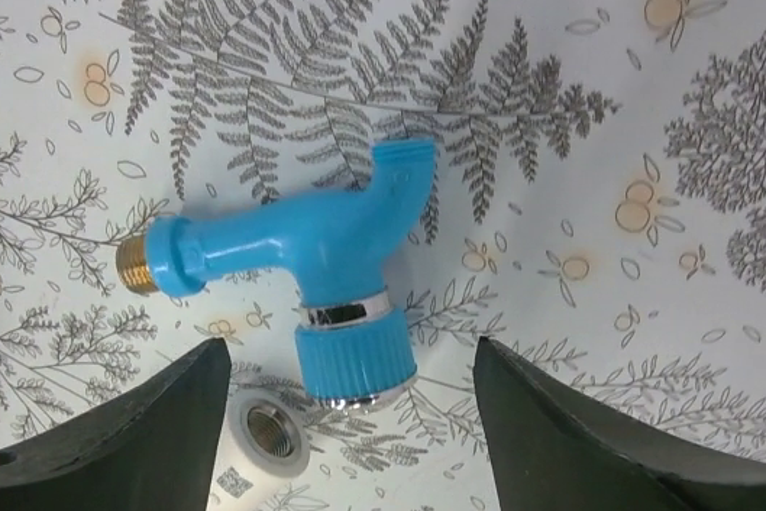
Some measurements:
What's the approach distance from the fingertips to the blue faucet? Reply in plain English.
Only counting the approach direction, the blue faucet is forward of the fingertip plane by 3.4 cm.
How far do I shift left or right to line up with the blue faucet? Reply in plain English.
Seen from the wrist camera, the blue faucet is offset from the fingertips by 1.0 cm to the left.
